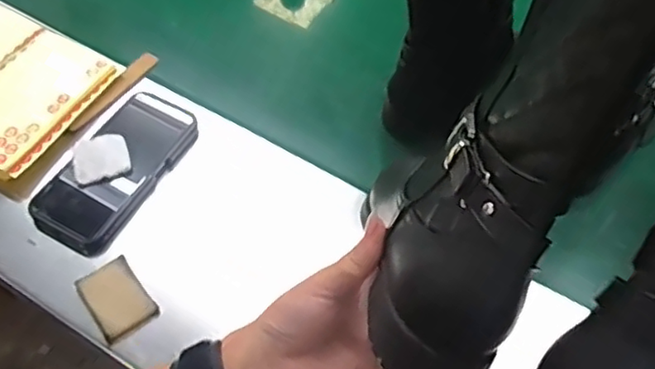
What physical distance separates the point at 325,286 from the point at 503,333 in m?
0.113

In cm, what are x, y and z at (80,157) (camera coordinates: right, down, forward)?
(-23.2, -2.5, 56.3)

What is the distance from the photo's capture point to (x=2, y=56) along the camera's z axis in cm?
61.0

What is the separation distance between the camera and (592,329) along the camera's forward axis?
0.273 metres

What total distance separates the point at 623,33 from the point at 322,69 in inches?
47.45

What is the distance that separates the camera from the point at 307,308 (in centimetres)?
37.1

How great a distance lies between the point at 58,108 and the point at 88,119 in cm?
3.1

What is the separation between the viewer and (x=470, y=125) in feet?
1.028

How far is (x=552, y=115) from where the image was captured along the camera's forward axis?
25.2 cm

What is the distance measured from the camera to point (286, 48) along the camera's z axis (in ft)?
4.445

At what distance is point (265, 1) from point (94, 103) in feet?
2.392

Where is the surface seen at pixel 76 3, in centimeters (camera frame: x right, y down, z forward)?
(-70.6, -50.8, 168.1)

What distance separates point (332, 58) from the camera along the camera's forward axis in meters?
1.398

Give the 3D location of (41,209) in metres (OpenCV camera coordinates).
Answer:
(-0.257, 0.022, 0.540)

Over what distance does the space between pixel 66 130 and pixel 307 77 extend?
2.839 ft

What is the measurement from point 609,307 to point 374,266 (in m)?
0.132

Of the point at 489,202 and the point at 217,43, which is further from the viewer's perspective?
the point at 217,43

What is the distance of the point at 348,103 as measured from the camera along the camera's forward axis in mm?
1440

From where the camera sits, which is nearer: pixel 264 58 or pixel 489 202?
pixel 489 202

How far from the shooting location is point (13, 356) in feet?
4.122
